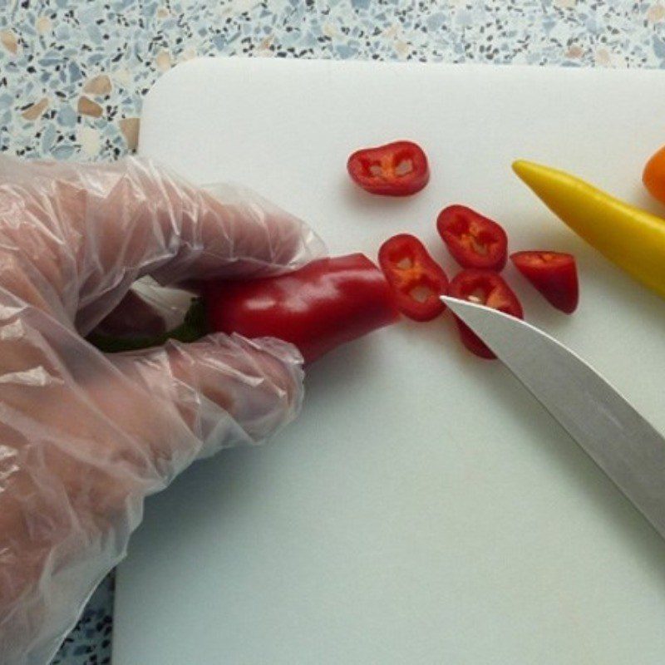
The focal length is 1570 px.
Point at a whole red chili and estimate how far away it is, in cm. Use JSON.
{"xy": [288, 308], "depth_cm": 40.1}
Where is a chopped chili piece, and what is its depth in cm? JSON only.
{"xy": [486, 297], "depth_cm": 42.1}
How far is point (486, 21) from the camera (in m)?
0.461
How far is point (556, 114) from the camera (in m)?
0.440
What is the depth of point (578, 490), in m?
0.409
